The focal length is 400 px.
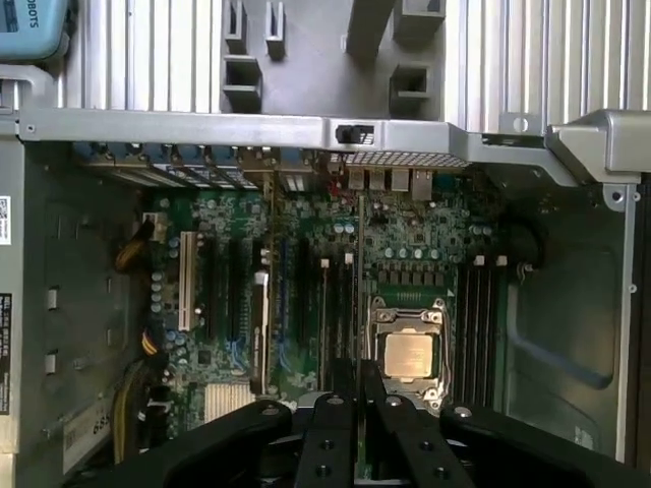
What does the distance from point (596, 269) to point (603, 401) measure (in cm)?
7.9

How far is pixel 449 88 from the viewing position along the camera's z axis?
38.2 centimetres

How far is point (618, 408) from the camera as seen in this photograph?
21.9 centimetres

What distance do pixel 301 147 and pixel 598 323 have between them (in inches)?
8.18

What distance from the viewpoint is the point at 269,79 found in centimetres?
37.1

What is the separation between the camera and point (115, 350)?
0.310 metres

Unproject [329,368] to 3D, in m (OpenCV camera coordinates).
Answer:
(0.004, 0.108, 0.361)

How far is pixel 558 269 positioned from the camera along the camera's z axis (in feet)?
0.964

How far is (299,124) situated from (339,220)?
0.159 metres

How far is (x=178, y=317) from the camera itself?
0.352 m

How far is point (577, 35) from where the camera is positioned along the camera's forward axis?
38.7 centimetres

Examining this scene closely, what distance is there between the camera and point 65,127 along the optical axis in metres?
0.204

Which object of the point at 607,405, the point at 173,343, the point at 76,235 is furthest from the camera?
the point at 173,343

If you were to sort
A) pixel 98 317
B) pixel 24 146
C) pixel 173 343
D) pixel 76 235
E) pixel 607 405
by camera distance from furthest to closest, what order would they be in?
pixel 173 343
pixel 98 317
pixel 76 235
pixel 607 405
pixel 24 146

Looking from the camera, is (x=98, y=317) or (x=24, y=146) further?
(x=98, y=317)

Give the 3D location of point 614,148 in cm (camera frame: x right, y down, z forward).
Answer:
(15.9, -5.5, 21.6)

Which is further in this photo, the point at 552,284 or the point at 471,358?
the point at 471,358

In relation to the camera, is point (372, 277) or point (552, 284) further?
point (372, 277)

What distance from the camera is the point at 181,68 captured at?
37.3cm

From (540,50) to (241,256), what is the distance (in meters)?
0.349

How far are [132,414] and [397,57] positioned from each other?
37.1 centimetres

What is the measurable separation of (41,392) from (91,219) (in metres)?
0.112

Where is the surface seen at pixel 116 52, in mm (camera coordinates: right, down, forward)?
(-195, -184, 370)
